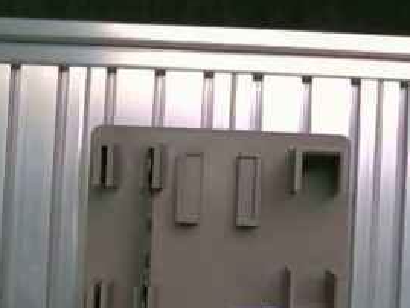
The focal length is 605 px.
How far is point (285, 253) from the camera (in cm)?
47.7
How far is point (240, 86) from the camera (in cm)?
48.9
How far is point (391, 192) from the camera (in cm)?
48.9
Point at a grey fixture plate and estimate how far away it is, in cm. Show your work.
Pixel: (206, 265)
Edge pixels: (84, 260), (349, 275)
Span in pixels = √((349 - 84)² + (275 - 260)²) = 265 px
Actual span ≈ 21.1 cm
Distance from the camera = focal length × actual span / span in pixels = 605 × 21.1 / 265 = 48.2 cm
